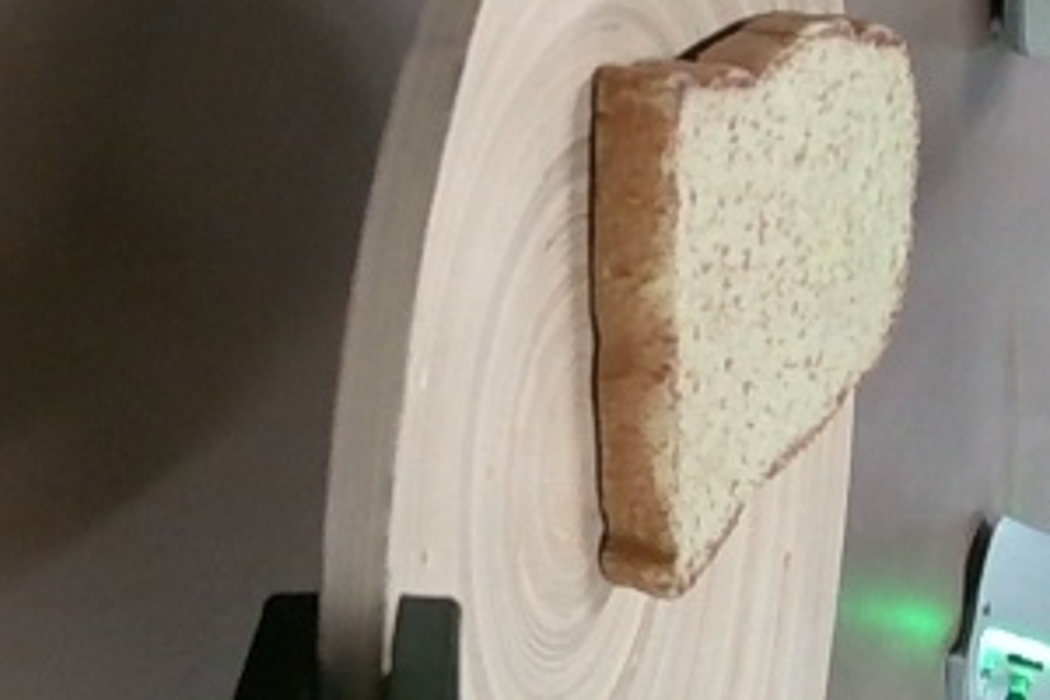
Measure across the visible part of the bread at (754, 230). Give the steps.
Physical size ~ 9.1 cm
Opposite edges: (754, 19), (754, 491)
Size in pixels = 491 - 19 = 472 px
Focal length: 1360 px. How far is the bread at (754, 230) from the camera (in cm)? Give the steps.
Distance from the camera = focal length * physical size / size in pixels = 1360 * 9.1 / 472 = 26.2 cm
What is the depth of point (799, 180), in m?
0.26
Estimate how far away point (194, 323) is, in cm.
30.8
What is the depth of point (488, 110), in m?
0.19
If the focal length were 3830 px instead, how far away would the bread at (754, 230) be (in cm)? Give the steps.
Distance from the camera = focal length * physical size / size in pixels = 3830 * 9.1 / 472 = 73.8 cm
